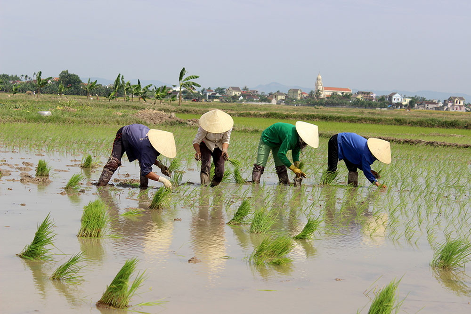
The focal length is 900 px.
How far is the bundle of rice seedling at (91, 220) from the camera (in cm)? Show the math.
Opposite edges: (95, 199), (95, 237)
Real size ≈ 31.3 cm
Size in the image = 237 − 199 = 38 px
Distance from the camera = focal length × real size / size in the image = 900 × 31.3 / 38 = 741.3 cm
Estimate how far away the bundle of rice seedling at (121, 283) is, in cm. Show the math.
Opposite edges: (136, 257), (103, 306)
Real size ≈ 31.5 cm
Size in the image = √((136 − 103)² + (306 − 257)²) = 59 px
Distance from the camera = focal length × real size / size in the image = 900 × 31.5 / 59 = 480.5 cm
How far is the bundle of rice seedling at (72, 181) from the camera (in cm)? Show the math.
Opposite edges: (81, 173), (70, 190)
Real size ≈ 25.4 cm
Size in the image = √((81 − 70)² + (190 − 173)²) = 20 px
Distance from the camera = focal length × real size / size in the image = 900 × 25.4 / 20 = 1143.0 cm
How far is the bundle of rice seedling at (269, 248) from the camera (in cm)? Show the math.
Opposite edges: (253, 250), (292, 250)
Real size ≈ 29.3 cm
Size in the image = 292 − 253 = 39 px
Distance from the camera = focal length × real size / size in the image = 900 × 29.3 / 39 = 676.2 cm
